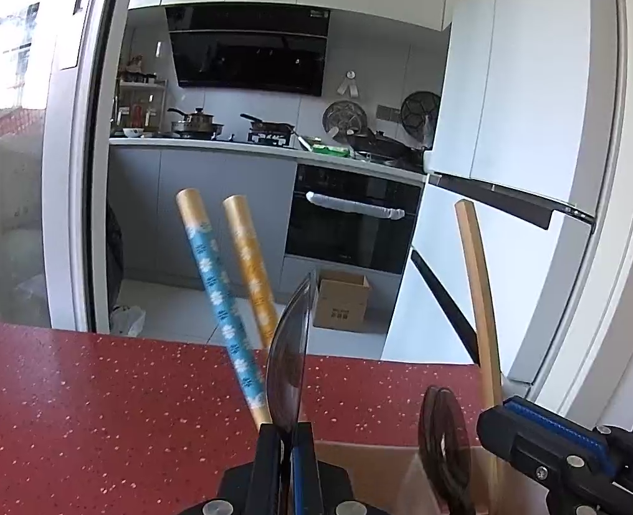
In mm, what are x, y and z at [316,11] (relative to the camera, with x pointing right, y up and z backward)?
(24, 1282, -1693)

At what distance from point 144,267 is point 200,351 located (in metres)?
1.699

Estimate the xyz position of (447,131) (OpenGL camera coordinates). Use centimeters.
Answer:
(40.8, 40.8, -111.7)

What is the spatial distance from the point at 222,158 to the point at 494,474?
5.928 ft

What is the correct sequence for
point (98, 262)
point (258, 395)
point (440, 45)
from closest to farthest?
point (258, 395) < point (98, 262) < point (440, 45)

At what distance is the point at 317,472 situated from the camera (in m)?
0.084

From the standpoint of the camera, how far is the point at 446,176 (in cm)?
108.6

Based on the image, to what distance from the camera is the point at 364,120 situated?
2.176 metres

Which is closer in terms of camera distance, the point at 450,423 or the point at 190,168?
the point at 450,423

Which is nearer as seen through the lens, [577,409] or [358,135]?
[577,409]

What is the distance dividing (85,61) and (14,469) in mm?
430

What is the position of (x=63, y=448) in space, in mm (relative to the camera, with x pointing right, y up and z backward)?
(-207, -147, -235)

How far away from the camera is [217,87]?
6.985 ft

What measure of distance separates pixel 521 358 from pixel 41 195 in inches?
27.97

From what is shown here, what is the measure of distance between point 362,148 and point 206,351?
1.575 metres

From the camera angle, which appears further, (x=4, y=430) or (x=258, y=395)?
(x=4, y=430)

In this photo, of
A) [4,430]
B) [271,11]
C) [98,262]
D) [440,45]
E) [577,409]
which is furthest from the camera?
[440,45]

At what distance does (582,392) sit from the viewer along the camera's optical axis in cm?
36.0

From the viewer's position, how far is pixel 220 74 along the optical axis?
2.073 m

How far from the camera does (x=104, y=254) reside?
47.6 centimetres

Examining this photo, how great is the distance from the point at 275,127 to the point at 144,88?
2.990ft

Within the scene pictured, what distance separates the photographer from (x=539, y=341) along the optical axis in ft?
1.655

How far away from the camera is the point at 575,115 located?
1.435ft
